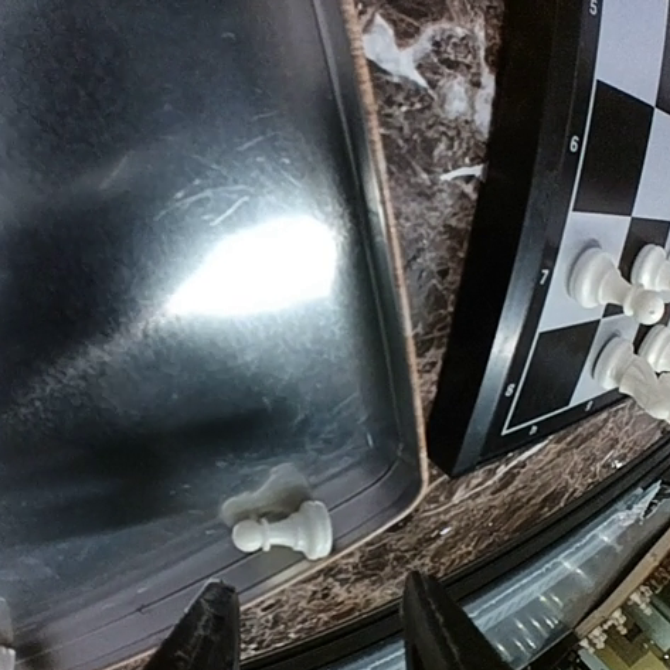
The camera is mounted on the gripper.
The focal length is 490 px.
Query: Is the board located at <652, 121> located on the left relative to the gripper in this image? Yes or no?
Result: no
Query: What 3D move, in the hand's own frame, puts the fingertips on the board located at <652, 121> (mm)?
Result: 88 mm right, 101 mm up, 51 mm forward
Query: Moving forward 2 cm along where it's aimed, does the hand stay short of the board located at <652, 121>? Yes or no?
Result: yes
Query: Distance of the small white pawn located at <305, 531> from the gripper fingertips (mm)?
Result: 26 mm
